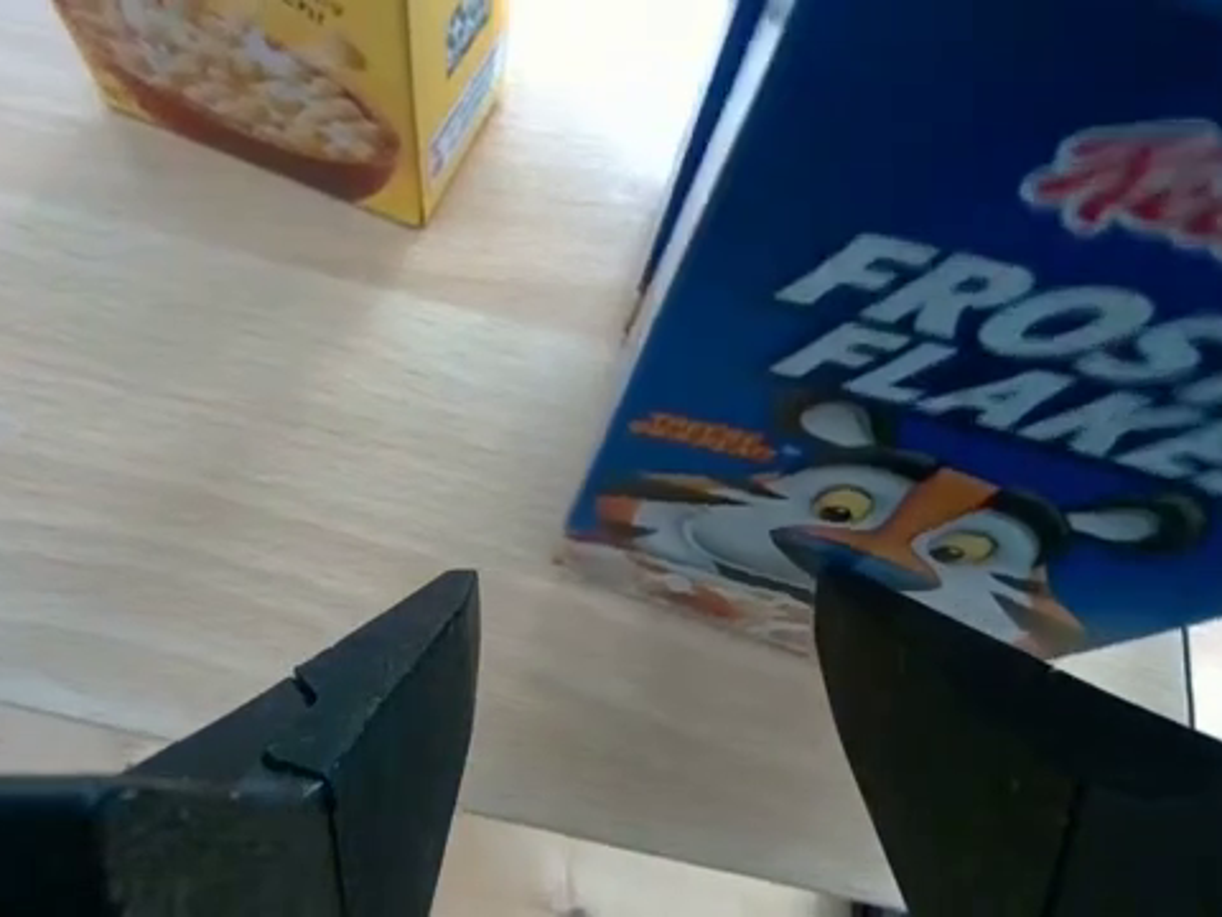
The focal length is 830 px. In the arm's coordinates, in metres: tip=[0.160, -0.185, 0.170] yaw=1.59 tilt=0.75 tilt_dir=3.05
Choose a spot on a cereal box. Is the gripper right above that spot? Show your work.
Cereal box: pixel (1004, 390)
Going straight down, the gripper lands at: (617, 647)
Error right in the picture ≈ 0.020 m
Error up in the picture ≈ 0.007 m
Picture right, in the arm's axes = (cos(yaw), sin(yaw)) = (cos(1.59), sin(1.59)) = (-0.019, 1.000)
Picture up, in the arm's axes = (-sin(yaw), cos(yaw)) = (-1.000, -0.019)
Move = error right × picture right + error up × picture up = 0.020 × (-0.019, 1.000) + 0.007 × (-1.000, -0.019) = (-0.007, 0.020) m
Goal = tip + move = (0.160, -0.185) + (-0.007, 0.020) = (0.153, -0.165) m
Distance to move = √((-0.007)² + 0.020²) = 0.021 m
Lined up (within 0.02 m)? 0.021 ≥ 0.02, so no
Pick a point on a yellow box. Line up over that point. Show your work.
Yellow box: pixel (337, 90)
Going straight down, the gripper lands at: (617, 647)
Error right in the picture ≈ -0.051 m
Error up in the picture ≈ 0.086 m
Picture right, in the arm's axes = (cos(yaw), sin(yaw)) = (cos(1.59), sin(1.59)) = (-0.019, 1.000)
Picture up, in the arm's axes = (-sin(yaw), cos(yaw)) = (-1.000, -0.019)
Move = error right × picture right + error up × picture up = -0.051 × (-0.019, 1.000) + 0.086 × (-1.000, -0.019) = (-0.085, -0.053) m
Goal = tip + move = (0.160, -0.185) + (-0.085, -0.053) = (0.075, -0.238) m
Distance to move = √((-0.085)² + (-0.053)²) = 0.100 m
Lined up to begin with (within 0.02 m)? 0.100 ≥ 0.02, so no
